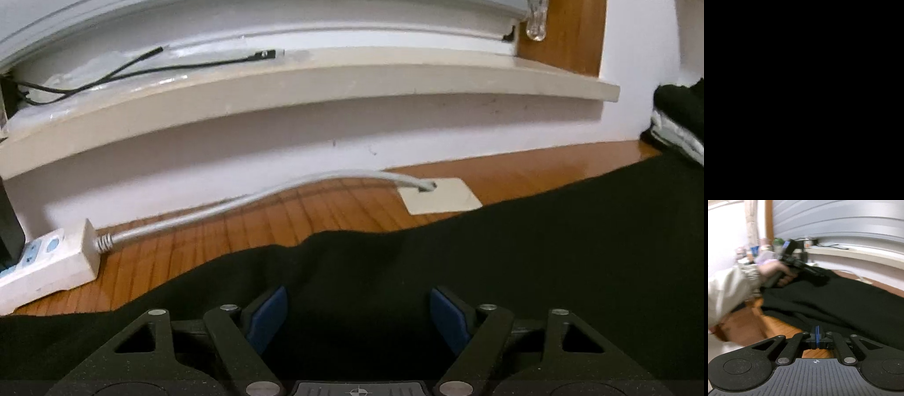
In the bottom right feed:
For my depth test, please say which of point (775, 303) and the wooden floor near (780, 326) is the farther object. Reply in plain English.
Between the wooden floor near (780, 326) and point (775, 303), the one that lies farther from the camera is point (775, 303).

Seen from the camera, which is farther off, point (862, 235) or point (899, 284)? Reply in plain English.
Given point (862, 235) and point (899, 284), the farther one from the lens is point (862, 235).

Nearer to camera: point (730, 339), or point (820, 215)? Reply in plain English.
Looking at point (730, 339) and point (820, 215), the camera sits closer to point (820, 215).

